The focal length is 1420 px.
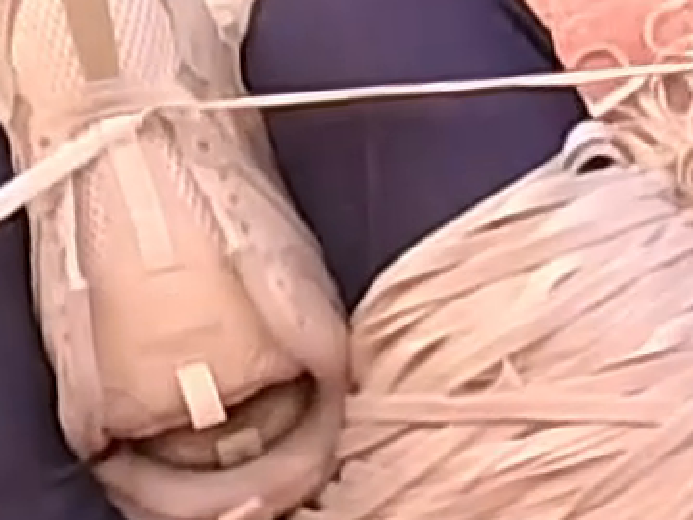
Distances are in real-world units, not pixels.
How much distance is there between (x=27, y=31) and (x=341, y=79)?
107mm

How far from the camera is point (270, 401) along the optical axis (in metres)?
0.49

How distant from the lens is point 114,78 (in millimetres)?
480

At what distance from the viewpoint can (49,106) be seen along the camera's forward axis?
1.578 feet

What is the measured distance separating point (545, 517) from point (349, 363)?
9.3cm

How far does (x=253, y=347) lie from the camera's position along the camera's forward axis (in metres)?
0.47

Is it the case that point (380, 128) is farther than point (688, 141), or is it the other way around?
point (688, 141)

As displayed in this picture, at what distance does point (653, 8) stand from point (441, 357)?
52.2 cm

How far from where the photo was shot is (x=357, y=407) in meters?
0.47

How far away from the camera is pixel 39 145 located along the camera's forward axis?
1.577 feet

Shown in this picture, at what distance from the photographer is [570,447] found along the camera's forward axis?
429 mm

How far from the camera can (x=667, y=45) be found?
0.89m

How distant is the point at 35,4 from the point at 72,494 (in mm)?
164

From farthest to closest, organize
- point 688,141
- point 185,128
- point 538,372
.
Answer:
point 688,141, point 185,128, point 538,372

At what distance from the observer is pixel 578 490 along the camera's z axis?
1.395 ft

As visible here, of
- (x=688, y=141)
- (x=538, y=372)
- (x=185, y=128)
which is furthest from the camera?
(x=688, y=141)

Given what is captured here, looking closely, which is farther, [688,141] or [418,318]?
[688,141]

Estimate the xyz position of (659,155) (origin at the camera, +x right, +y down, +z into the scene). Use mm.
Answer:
(191, -64, 868)

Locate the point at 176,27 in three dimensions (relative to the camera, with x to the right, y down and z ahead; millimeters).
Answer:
(-58, -79, 493)

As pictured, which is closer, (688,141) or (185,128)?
(185,128)

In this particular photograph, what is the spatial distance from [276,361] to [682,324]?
133 millimetres

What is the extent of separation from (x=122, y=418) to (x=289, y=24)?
0.15 m

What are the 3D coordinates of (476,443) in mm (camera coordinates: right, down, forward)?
(40, 57, 434)
